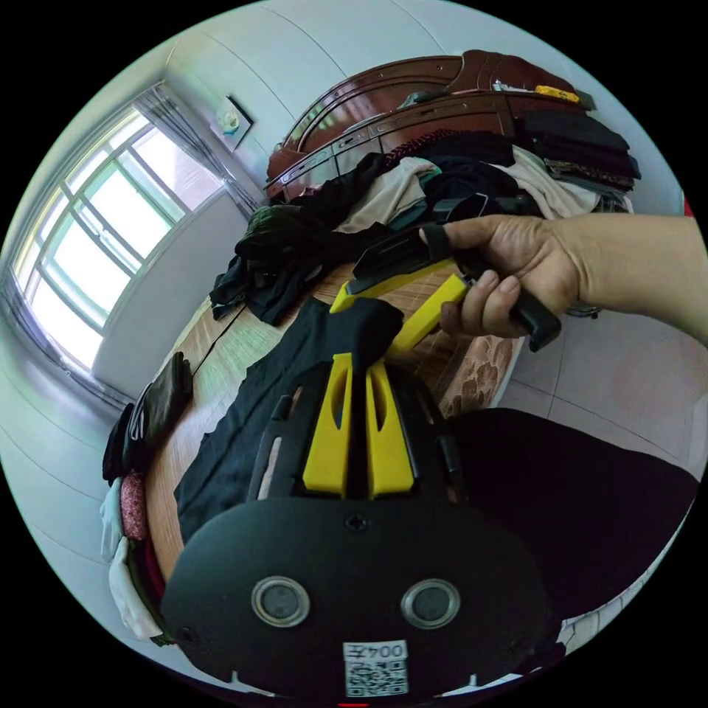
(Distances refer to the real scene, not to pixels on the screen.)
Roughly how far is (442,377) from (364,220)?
449 millimetres

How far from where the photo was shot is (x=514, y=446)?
0.137 meters

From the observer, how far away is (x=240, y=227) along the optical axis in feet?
5.350

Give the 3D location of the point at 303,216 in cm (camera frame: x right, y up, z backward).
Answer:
(-13.1, 35.2, -42.5)

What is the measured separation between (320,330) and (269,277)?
1.204 ft

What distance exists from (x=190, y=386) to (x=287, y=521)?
687 millimetres

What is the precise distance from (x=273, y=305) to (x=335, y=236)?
23.1 cm

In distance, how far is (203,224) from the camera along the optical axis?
4.531 feet

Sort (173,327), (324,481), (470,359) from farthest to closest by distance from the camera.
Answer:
(173,327), (470,359), (324,481)

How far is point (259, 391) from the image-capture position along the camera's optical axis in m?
0.332

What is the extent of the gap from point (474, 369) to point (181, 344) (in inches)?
50.70

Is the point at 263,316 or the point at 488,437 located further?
the point at 263,316

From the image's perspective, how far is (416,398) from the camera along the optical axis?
0.091 metres

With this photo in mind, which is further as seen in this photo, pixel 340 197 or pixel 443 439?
pixel 340 197

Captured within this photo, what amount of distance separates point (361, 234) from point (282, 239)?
0.630ft

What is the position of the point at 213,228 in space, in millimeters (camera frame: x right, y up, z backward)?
(-1376, 1272, -1460)

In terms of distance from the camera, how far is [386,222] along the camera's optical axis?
0.428m

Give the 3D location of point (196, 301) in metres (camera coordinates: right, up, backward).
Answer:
(-1.541, 0.576, -1.593)

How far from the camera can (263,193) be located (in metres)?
1.553

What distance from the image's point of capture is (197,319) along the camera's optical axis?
0.952m

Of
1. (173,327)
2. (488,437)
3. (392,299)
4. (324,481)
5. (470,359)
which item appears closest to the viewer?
(324,481)

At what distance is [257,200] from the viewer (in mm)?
1580

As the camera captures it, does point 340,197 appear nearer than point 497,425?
No
